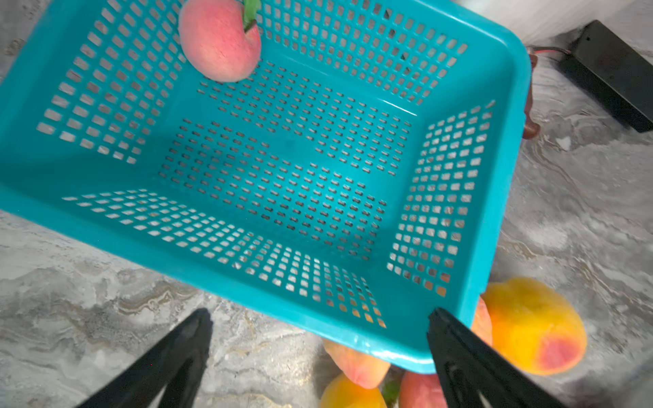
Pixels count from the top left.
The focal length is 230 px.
Hand cam up/down from the tool axis for the yellow round toy peach at <538, 330> ... Down
the basket at <309, 189> forward separation from the fingertips along the tool axis ... 0.17 metres
the basket at <309, 189> lateral side vs the fingertips ... Left
fingertip-to-yellow round toy peach at <538, 330> lateral offset ... 0.19 metres right
